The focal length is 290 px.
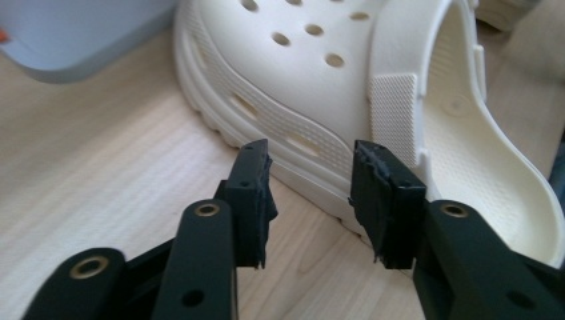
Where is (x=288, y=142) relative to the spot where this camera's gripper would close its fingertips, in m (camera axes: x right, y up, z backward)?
(-0.007, 0.016, -0.036)

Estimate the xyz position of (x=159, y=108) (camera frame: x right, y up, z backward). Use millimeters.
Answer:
(-73, 30, -172)

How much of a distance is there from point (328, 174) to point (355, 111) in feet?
0.120

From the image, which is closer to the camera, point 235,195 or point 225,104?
point 235,195

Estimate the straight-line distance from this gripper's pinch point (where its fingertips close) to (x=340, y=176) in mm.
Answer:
40

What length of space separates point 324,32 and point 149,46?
117 millimetres

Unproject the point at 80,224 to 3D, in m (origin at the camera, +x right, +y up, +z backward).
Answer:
(-0.098, -0.032, -0.140)

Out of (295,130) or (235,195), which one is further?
(295,130)

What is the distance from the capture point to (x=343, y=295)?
0.162 meters

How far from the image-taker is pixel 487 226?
67 mm

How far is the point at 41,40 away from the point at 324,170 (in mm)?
170

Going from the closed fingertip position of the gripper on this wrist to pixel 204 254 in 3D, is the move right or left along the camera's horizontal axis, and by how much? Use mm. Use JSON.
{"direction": "left", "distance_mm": 26}

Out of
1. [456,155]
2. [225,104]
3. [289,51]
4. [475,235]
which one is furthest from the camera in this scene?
[456,155]

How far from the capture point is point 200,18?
142mm

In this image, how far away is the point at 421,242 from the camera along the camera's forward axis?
0.076 metres

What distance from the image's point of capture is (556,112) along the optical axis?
28.2 centimetres

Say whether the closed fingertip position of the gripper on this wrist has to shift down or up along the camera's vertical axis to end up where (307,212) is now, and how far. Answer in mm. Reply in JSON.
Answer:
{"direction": "down", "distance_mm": 25}

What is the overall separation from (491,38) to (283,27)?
278 mm

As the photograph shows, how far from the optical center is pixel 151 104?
0.563ft

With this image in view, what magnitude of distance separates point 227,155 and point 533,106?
0.298m

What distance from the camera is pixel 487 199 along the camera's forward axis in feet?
0.561

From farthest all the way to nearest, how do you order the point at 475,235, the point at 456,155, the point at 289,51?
1. the point at 456,155
2. the point at 289,51
3. the point at 475,235

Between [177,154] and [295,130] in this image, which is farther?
[177,154]

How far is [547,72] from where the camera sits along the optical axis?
0.302 meters

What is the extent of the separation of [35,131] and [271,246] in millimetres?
139

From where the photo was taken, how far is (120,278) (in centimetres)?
5.7

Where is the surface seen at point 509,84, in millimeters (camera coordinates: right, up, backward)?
(222, 73, -278)
